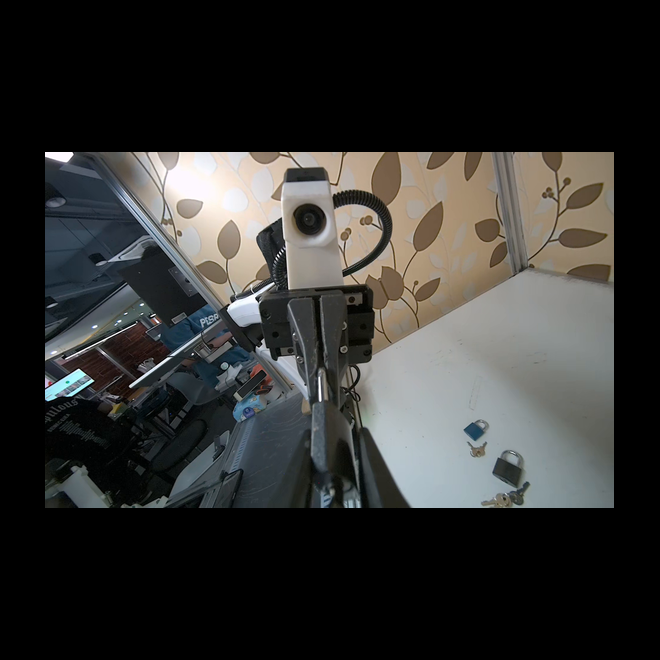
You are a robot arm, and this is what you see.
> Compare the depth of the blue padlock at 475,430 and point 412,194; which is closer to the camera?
It looks like the blue padlock at 475,430 is nearer.
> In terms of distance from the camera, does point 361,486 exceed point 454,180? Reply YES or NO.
NO
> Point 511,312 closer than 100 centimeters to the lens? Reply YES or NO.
YES
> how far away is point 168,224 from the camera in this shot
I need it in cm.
Point 168,224 sits about 63.6 centimeters away.
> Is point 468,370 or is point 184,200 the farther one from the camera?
Point 184,200.
